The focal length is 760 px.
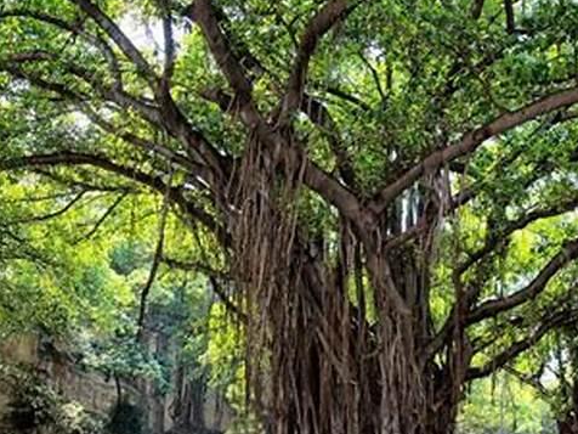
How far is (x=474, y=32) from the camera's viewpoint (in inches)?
151

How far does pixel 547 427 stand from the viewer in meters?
25.4

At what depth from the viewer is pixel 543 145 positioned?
5.07m

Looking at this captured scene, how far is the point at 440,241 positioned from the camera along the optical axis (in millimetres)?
4582

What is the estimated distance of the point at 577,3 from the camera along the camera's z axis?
3.81 meters

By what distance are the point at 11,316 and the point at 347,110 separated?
18.3 feet

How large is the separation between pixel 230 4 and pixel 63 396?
452 inches

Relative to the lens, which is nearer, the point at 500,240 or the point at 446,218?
the point at 446,218

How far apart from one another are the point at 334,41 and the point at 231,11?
680 millimetres

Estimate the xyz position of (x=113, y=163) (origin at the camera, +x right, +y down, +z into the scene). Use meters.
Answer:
(-1.30, -0.39, 5.66)

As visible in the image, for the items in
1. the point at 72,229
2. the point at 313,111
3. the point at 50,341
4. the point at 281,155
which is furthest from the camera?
the point at 50,341

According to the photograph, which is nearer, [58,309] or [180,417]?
[58,309]

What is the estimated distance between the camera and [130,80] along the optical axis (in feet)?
17.4

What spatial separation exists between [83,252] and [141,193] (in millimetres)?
2240

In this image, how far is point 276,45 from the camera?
4.58 meters

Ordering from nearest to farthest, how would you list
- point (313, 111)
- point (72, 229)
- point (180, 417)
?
point (313, 111), point (72, 229), point (180, 417)

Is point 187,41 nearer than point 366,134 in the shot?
No

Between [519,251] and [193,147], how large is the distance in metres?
4.49

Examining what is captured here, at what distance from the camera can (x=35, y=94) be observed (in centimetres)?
532

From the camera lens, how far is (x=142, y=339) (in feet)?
58.4

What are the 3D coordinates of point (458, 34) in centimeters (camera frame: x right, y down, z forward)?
(87, -93, 386)

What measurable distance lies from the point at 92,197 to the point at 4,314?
2.75 meters

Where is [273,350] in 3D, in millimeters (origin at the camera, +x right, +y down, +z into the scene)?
(-94, 839, 4768)
